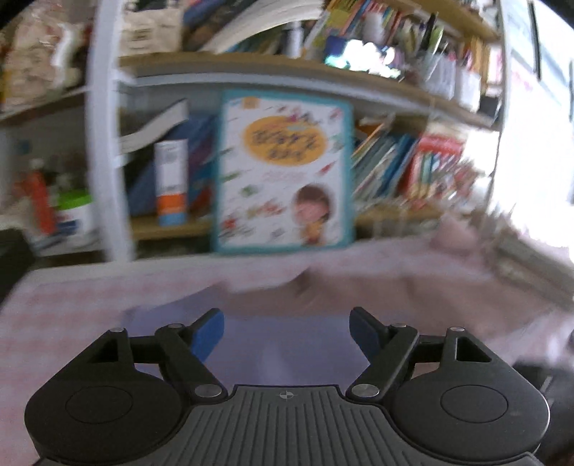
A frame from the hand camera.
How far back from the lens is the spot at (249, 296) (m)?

Somewhere near 0.33 m.

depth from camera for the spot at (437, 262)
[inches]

About 19 in.

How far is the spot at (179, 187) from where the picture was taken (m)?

Close to 0.41 m.

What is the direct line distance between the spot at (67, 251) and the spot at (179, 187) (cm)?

My estimate is 28 cm.

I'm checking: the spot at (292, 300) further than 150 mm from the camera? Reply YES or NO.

YES

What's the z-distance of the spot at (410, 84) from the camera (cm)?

About 43 cm.

